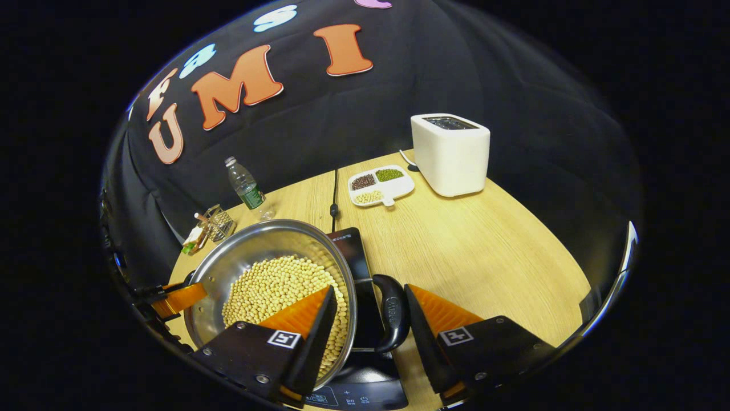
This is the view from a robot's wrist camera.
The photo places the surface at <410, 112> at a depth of 56.0 cm.
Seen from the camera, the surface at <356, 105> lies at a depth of 51.5 cm.
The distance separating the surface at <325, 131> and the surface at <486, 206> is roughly 54.1 cm.
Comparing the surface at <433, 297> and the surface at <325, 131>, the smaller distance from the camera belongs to the surface at <433, 297>.
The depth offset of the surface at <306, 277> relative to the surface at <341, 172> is -35.9 cm.
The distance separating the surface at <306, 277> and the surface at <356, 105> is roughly 57.9 cm.
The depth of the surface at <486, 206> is 29.7 cm.
